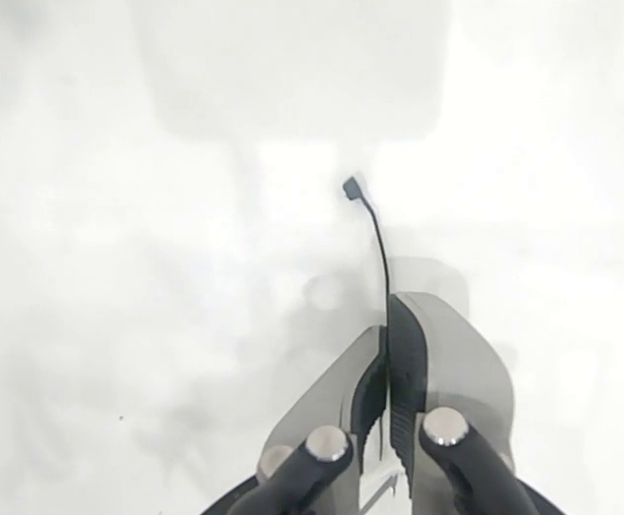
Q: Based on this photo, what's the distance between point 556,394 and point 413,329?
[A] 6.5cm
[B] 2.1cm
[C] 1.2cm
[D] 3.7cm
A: A
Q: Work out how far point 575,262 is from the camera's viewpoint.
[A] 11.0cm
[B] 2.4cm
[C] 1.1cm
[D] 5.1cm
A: A
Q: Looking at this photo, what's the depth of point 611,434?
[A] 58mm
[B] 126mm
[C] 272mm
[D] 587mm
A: B
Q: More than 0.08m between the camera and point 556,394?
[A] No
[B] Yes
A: B
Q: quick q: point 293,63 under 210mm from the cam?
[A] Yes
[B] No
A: A
